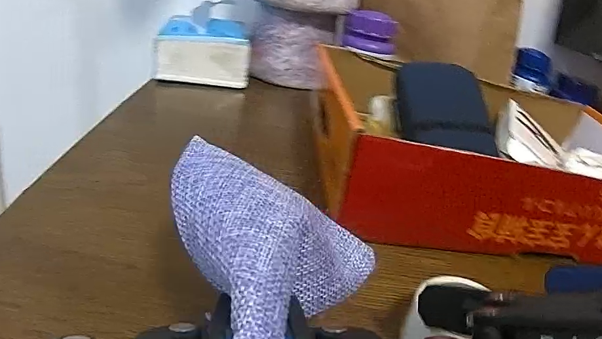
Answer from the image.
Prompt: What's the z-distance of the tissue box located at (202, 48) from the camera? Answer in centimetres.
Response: 50.3 cm

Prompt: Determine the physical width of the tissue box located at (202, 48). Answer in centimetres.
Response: 9.9 cm

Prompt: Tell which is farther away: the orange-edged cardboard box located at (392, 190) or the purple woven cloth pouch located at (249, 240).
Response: the orange-edged cardboard box

